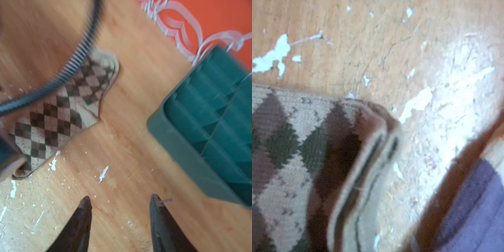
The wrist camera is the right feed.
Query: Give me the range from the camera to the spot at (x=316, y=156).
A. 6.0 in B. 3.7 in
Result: B
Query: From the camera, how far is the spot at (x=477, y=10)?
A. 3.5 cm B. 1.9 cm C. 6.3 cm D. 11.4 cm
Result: D
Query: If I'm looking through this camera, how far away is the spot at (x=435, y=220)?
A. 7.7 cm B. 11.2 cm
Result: B
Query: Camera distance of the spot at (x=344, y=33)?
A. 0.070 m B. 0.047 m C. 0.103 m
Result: C
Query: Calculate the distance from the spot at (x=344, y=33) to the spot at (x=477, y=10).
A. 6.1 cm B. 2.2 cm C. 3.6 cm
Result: A
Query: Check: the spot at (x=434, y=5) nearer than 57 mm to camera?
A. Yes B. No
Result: B
